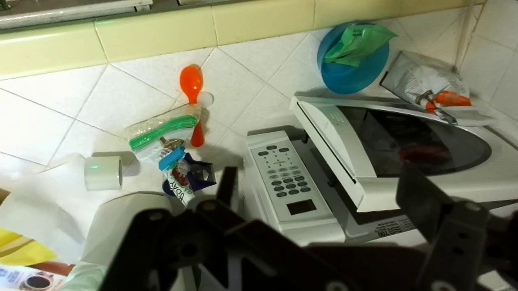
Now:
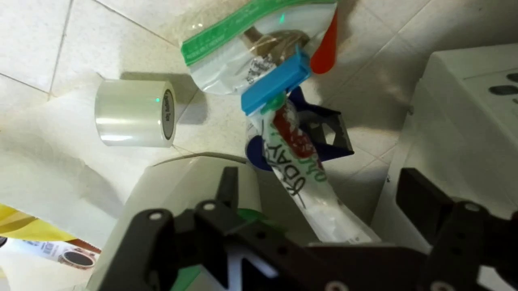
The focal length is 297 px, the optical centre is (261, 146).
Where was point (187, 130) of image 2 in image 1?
[128, 179]
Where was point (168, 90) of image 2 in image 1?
[120, 160]
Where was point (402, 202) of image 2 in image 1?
on the gripper
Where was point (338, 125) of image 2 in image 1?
[210, 170]
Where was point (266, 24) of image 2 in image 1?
[167, 136]
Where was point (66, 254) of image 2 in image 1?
[28, 280]
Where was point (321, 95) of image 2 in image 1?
[200, 156]
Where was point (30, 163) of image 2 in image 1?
[28, 207]
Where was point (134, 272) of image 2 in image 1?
on the gripper
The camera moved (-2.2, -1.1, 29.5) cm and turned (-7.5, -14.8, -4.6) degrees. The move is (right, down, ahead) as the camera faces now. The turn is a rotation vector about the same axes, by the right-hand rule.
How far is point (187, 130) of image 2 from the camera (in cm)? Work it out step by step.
In image 1: (128, 179)
Lens distortion: small
Without the rotation = (128, 179) rotated by (7.5, 14.8, 4.6) degrees = (212, 132)
Shift in x = 212 − 187 = 25 px
Pixels from centre = 212 − 261 = -49 px
Depth = (focal length × move right − pixels from centre × move ahead) / shift = (297 × (-2.2) − (-49) × 29.5) / 25 = (-653.4 − (-1445.5)) / 25 = 792.1 / 25 = 31.7 cm
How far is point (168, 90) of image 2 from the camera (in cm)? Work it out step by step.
In image 1: (120, 160)
Lens distortion: small
Without the rotation = (120, 160) rotated by (7.5, 14.8, 4.6) degrees = (206, 114)
Shift in x = 206 − 168 = 38 px
Pixels from centre = 206 − 261 = -55 px
Depth = (focal length × move right − pixels from centre × move ahead) / shift = (297 × (-2.2) − (-55) × 29.5) / 38 = (-653.4 − (-1622.5)) / 38 = 969.1 / 38 = 25.5 cm
